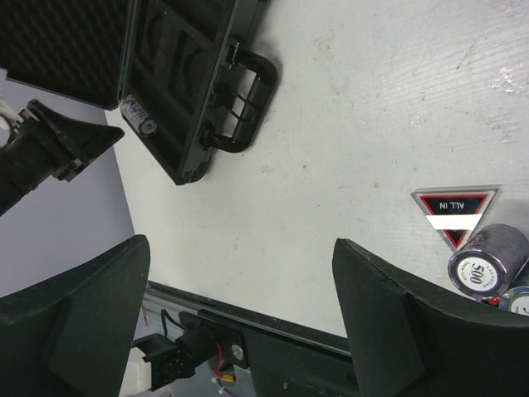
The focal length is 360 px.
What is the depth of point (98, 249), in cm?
83.9
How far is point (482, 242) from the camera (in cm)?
27.0
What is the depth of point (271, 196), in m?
0.49
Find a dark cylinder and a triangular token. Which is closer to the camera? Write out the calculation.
Dark cylinder: at (486, 264), depth ≈ 25.7 cm
Triangular token: at (453, 206), depth ≈ 32.1 cm
Compare the depths: 25.7 < 32.1
Closer to the camera: dark cylinder
